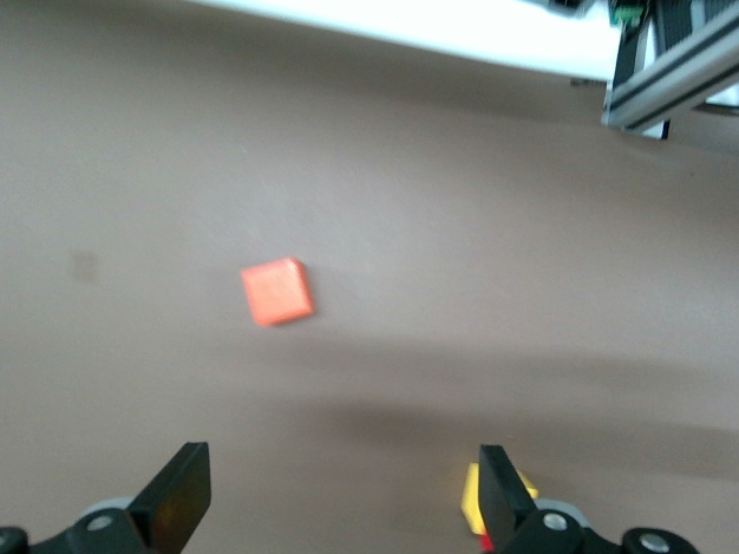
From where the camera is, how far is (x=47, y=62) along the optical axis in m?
0.449

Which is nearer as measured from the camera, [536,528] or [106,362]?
[536,528]

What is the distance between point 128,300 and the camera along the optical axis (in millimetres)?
451

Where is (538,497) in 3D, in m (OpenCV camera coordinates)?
(0.175, 0.229, 0.466)

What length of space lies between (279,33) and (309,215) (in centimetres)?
18.4

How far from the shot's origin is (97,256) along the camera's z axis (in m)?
0.450

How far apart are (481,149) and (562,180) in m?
0.090

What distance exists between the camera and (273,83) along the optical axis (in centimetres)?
45.7

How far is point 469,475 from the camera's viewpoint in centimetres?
46.2

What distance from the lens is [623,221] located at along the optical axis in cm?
47.0

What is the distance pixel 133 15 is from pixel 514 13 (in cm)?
37.9

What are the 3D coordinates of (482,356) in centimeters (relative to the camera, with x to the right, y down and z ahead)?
(11.5, 8.1, 46.4)

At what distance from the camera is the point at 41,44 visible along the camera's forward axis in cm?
44.9

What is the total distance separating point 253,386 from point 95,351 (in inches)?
6.26

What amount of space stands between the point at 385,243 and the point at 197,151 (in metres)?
0.207

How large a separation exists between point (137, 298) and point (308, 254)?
0.571 ft

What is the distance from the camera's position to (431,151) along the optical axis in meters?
0.463

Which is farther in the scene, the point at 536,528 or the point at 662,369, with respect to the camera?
the point at 662,369

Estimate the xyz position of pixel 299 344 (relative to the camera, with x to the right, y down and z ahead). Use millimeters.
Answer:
(-70, 67, 457)

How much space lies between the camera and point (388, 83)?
461mm

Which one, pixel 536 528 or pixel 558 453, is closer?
pixel 536 528
